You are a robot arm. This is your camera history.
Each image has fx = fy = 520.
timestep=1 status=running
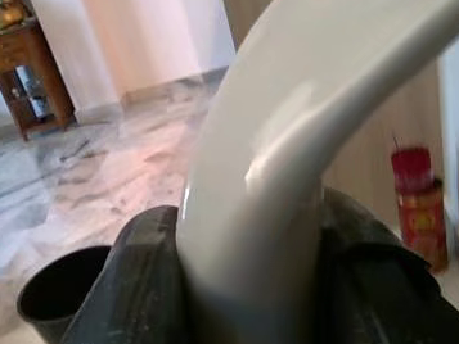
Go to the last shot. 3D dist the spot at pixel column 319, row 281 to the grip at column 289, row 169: 2.1 cm
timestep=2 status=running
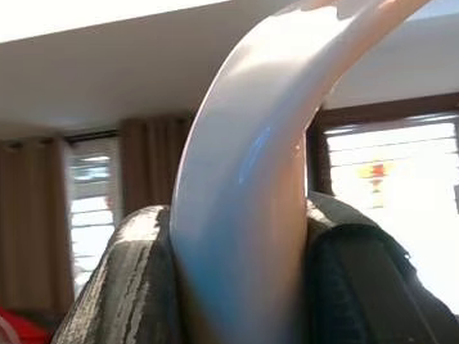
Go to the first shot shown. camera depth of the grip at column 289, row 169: 6.3 cm
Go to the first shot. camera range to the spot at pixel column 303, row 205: 6.5 cm
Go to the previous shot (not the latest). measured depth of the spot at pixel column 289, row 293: 7.0 cm
